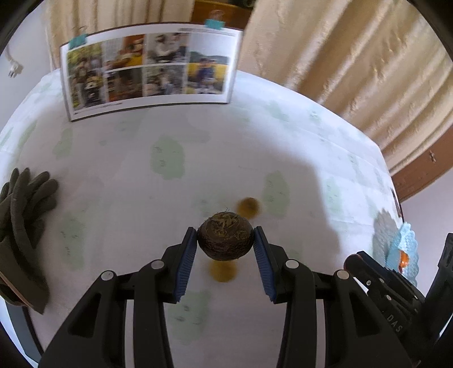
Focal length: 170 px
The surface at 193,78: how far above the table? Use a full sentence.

Measured up from the table, the surface at 193,78 is at 4.4 cm.

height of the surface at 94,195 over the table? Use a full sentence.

Relative to the table, the height of the surface at 94,195 is 0.0 cm.

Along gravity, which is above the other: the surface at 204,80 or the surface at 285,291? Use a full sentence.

The one that's higher is the surface at 285,291.

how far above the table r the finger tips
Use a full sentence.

The tool tip's height over the table is 6.1 cm.

